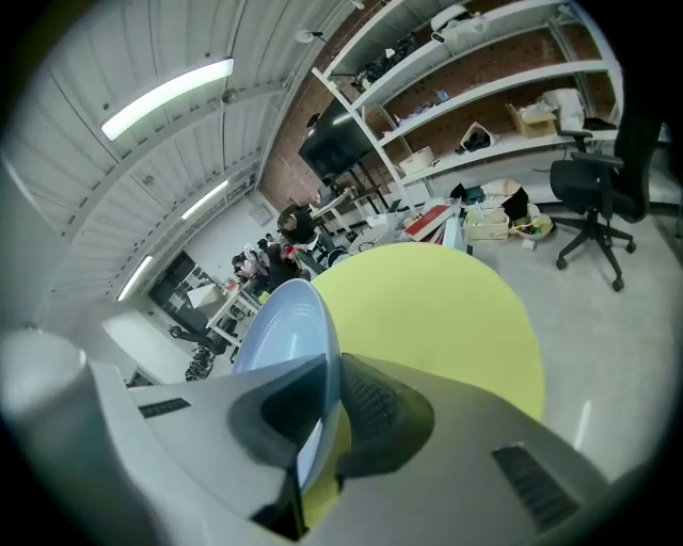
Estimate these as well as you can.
<question>Find the depth of the spot at pixel column 362, row 299. Measure in centimeters. Round it. Just the number.</question>
<answer>31</answer>
<question>Work out how far the spot at pixel column 253, row 283 is from the camera's viewpoint. Measure in centimeters. Round it. Just the number.</question>
<answer>309</answer>
<question>Roughly how far is the spot at pixel column 256, row 259 from the spot at pixel column 204, row 356 in the actual scene? Measure in centimeters. Round it. Just the number.</question>
<answer>253</answer>
<question>Is the spot at pixel column 204, row 356 in front of the spot at pixel column 380, row 202, as seen from the camera?</question>
<answer>No</answer>
<question>Which sits in front relative to the camera, the spot at pixel column 269, row 153 or the spot at pixel column 396, row 130?</question>
<answer>spot at pixel column 396, row 130</answer>
<question>Estimate the distance between the camera and the spot at pixel column 256, row 259. Measure in centimeters. Round it. Just the number.</question>
<answer>308</answer>
